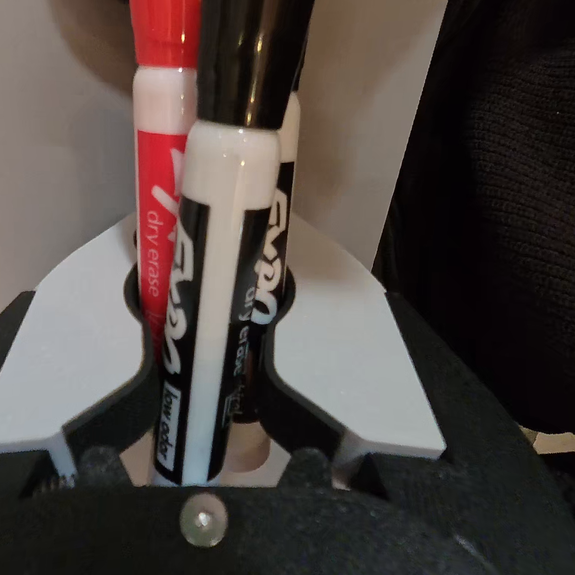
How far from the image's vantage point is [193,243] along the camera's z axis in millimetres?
71

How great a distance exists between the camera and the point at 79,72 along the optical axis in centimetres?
10.8

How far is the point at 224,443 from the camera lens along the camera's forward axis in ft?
0.308

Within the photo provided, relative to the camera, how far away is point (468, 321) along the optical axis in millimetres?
308

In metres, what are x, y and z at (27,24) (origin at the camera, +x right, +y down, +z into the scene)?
(-0.074, -0.075, 0.096)

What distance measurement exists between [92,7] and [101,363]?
0.106 meters

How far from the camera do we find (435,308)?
33.4 centimetres

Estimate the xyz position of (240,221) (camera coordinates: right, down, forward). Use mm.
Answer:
(-9, -12, 69)

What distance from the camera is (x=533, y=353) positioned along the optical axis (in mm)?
264

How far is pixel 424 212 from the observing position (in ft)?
1.035

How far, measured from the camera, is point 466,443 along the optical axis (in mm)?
72

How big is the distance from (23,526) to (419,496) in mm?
52

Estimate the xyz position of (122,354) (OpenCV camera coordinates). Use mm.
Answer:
(-32, 13, 74)

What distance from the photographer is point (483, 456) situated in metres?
0.071

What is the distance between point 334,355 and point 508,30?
0.281m
